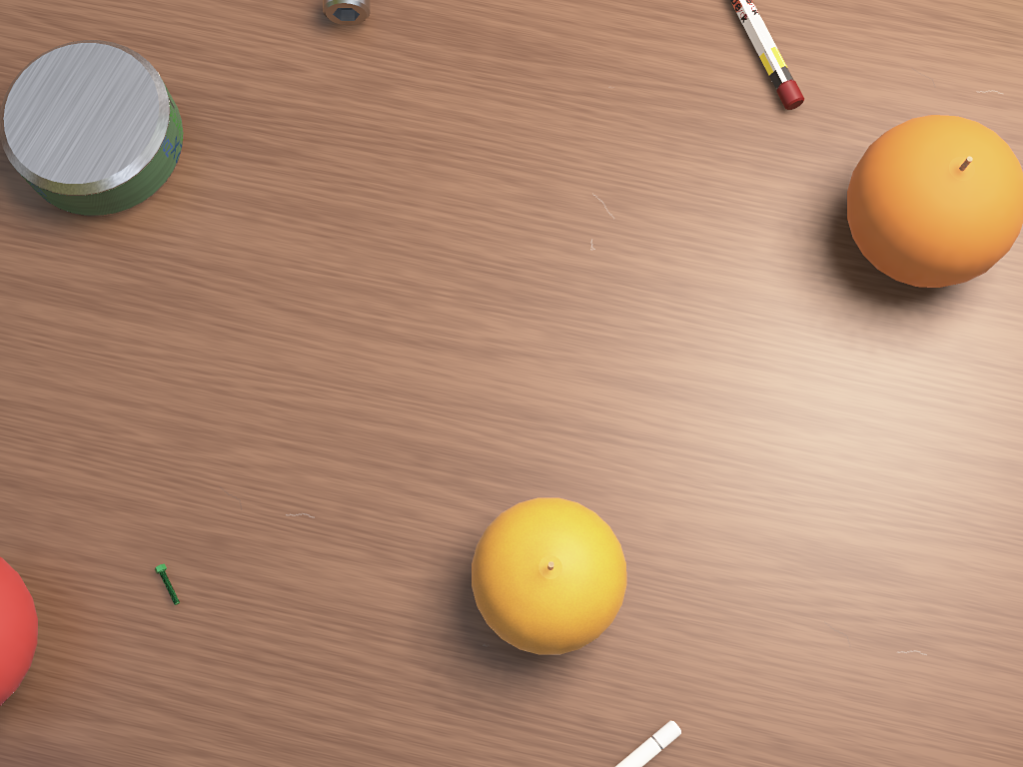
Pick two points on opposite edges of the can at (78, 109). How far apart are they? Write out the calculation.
Actual span ≈ 8.8 cm
Edges: (38, 56), (145, 199)
Span in pixels = sqrt((145 - 38)^2 + (199 - 56)^2) = 179 px
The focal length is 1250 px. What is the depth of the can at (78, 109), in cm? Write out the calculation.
Distance from the camera = focal length * actual span / span in pixels = 1250 * 8.8 / 179 = 61.5 cm
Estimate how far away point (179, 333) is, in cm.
62.7
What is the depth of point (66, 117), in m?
0.62
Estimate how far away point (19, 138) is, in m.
0.62
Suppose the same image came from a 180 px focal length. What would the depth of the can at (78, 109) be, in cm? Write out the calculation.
Distance from the camera = focal length * actual span / span in pixels = 180 * 8.8 / 179 = 8.8 cm
